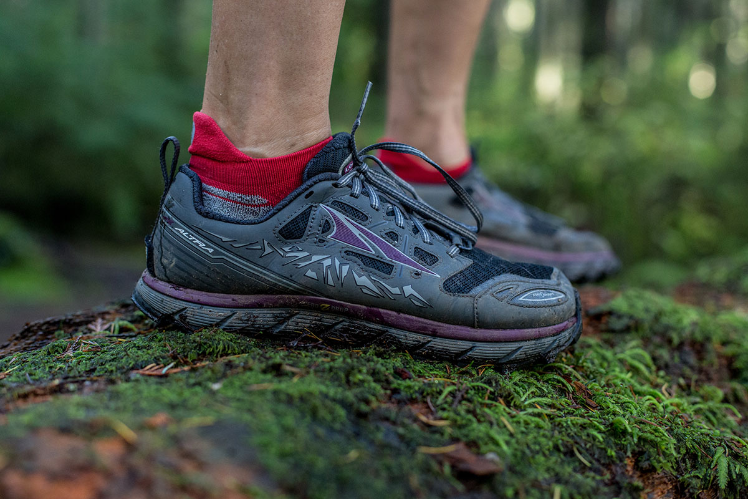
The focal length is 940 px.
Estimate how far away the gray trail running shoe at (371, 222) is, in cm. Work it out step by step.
Edge pixels: (145, 247), (580, 298)
Physical size across the view ≈ 25.7 cm
Size in pixels = √((580 − 145)² + (298 − 247)²) = 438 px
Depth = focal length × physical size ÷ size in pixels = 940 × 25.7 ÷ 438 = 55.2 cm
